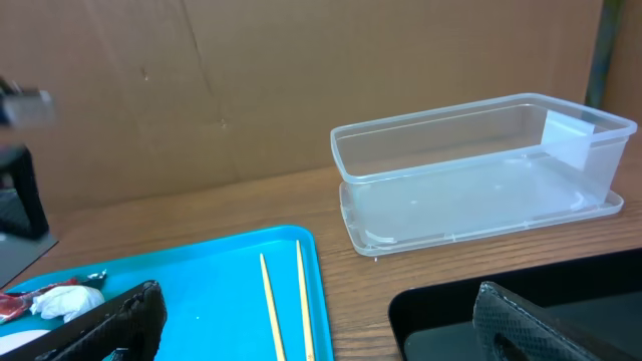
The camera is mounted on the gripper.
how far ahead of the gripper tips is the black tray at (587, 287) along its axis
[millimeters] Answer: 142mm ahead.
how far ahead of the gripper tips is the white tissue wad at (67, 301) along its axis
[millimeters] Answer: 189mm ahead.
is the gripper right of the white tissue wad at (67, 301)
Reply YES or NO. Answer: YES
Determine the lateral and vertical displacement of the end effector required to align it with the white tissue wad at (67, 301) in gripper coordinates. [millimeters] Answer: You'd move 273mm to the left and 194mm down.
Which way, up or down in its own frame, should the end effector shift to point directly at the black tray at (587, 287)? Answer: Go down.
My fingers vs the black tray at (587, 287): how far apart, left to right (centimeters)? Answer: Estimate: 22.8cm to the right.
